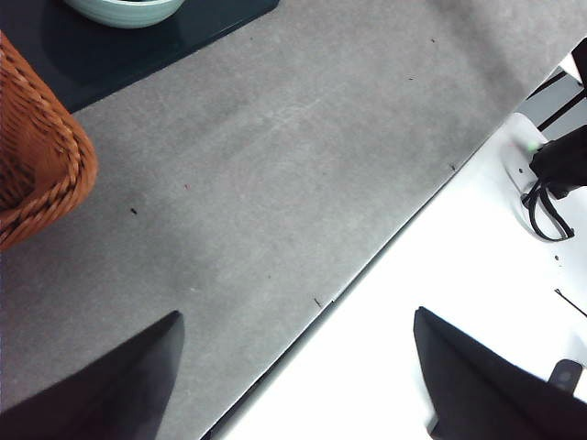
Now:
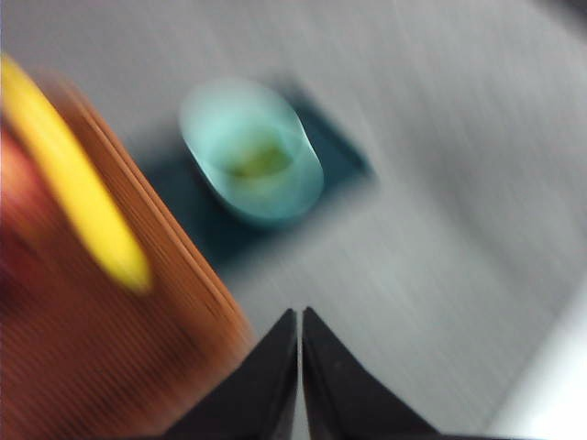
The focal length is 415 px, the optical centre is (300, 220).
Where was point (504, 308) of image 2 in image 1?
[418, 186]
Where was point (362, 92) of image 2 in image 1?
out of view
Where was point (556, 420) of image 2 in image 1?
[453, 290]
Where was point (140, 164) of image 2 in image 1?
out of view
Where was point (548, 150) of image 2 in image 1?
[480, 22]
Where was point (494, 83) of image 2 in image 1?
out of view
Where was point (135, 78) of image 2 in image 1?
out of view
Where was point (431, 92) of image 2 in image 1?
out of view
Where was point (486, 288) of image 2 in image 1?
[403, 165]
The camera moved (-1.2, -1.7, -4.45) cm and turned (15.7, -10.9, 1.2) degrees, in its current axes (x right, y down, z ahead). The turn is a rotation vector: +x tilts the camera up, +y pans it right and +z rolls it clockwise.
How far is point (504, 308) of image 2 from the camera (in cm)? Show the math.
Match in image 1: (418, 186)
Lens distortion: small
Corrected for the turn = (418, 186) rotated by (-15.7, 10.9, -1.2) degrees = (513, 299)
Shift in x = 513 - 504 = 9 px, too small to triangulate
Depth by eye ≈ 42.6 cm
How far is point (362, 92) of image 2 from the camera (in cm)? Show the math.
Match in image 1: out of view, so can't triangulate
Depth by eye ≈ 55.5 cm
